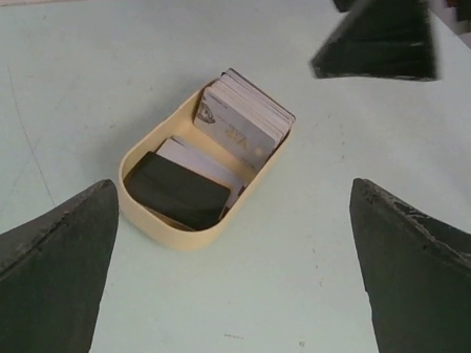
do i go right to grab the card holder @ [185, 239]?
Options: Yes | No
No
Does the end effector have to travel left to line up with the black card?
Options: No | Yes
Yes
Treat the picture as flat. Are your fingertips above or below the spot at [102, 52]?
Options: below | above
below
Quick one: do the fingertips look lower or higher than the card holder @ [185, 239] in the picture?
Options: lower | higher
higher
